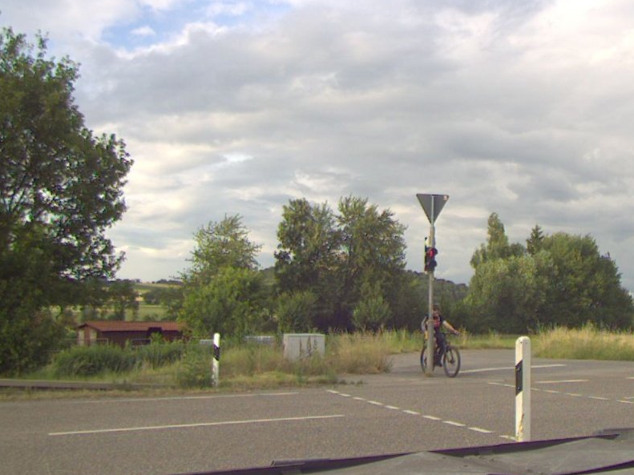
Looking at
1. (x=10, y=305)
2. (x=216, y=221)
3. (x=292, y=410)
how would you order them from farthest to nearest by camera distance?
(x=216, y=221)
(x=10, y=305)
(x=292, y=410)

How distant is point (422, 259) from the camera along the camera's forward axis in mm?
19234

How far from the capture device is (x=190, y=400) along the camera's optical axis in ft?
41.0

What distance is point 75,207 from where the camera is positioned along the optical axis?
17.8m

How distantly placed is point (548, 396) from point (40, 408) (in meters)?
7.78

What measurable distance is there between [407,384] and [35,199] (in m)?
8.49

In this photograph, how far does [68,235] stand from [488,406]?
11178mm

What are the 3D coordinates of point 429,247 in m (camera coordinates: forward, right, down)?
(19.17, 2.77, 0.23)

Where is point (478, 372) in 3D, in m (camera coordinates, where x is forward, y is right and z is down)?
(18.51, 3.88, 3.10)

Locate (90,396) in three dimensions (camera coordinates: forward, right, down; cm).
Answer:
(1275, -360, 245)

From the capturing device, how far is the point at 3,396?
12.9 meters

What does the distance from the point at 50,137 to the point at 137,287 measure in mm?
55152

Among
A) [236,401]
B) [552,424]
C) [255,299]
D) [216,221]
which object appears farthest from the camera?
[216,221]

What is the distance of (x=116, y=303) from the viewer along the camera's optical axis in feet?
225

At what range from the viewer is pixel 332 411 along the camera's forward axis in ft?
35.3

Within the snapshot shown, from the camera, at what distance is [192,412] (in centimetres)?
1072

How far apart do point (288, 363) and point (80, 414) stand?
8631 millimetres

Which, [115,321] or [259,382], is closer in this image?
[259,382]

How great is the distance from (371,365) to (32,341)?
7820 millimetres

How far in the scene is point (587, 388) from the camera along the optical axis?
46.0 feet

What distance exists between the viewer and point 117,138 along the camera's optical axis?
17.4 m

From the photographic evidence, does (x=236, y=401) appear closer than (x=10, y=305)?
Yes

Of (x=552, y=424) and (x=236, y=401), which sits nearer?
(x=552, y=424)
